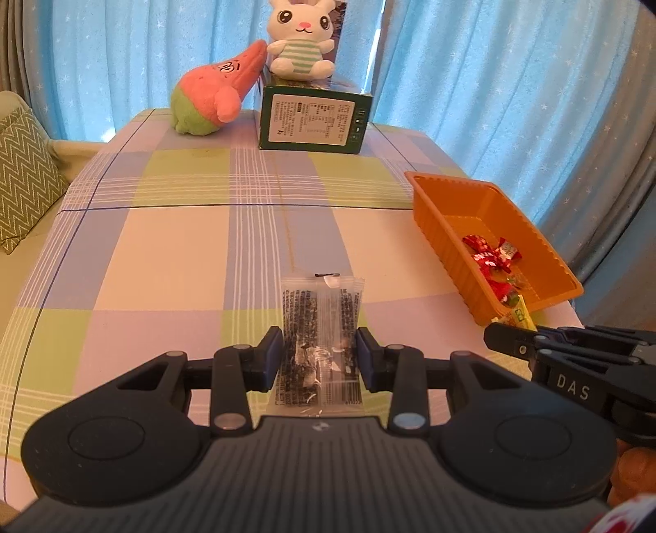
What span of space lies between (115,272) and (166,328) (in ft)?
0.340

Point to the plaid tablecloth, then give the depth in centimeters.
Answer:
(172, 254), 32.8 centimeters

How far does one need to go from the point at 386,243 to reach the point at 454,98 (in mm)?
654

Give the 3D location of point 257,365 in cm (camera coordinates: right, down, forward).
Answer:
(-2.1, 3.6, 9.8)

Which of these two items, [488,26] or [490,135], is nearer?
[488,26]

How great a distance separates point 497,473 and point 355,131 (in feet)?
1.932

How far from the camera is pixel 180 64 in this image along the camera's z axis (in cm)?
70.3

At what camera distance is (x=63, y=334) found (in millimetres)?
224

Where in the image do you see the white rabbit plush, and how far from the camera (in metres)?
(299, 44), 0.441 metres

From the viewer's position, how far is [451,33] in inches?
24.34

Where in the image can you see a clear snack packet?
[322, 328]

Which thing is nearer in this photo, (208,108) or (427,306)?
(427,306)

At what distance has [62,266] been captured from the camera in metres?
0.278

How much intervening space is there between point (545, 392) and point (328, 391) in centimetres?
9.8

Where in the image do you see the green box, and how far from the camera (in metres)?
(313,119), 0.518 metres

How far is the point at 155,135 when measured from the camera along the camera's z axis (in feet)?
1.732

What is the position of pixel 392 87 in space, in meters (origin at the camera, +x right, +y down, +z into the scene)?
(0.210, -0.502, 0.780)

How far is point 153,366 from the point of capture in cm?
8.2

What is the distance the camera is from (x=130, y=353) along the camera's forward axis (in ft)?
0.775

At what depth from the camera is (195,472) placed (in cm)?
4.3

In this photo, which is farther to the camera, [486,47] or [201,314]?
[486,47]
